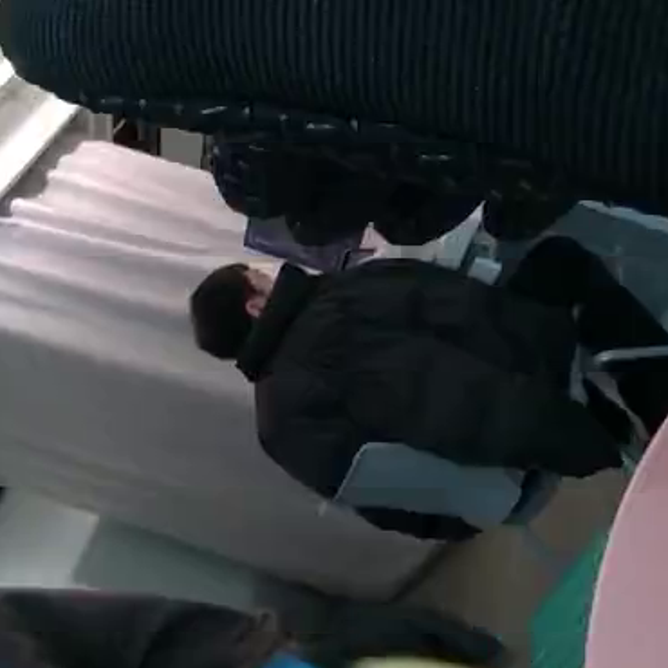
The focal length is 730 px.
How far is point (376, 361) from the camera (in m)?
1.202
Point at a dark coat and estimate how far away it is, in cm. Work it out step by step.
Location: (390, 351)
Edge pixels: (257, 386), (571, 358)
Apparent size = √((571 − 257)² + (386 − 358)²) = 315 px
Physical size ≈ 55.7 cm
Distance from the camera = focal length × physical size / apparent size = 730 × 55.7 / 315 = 129.1 cm
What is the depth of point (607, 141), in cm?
6.8
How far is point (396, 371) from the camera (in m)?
1.189
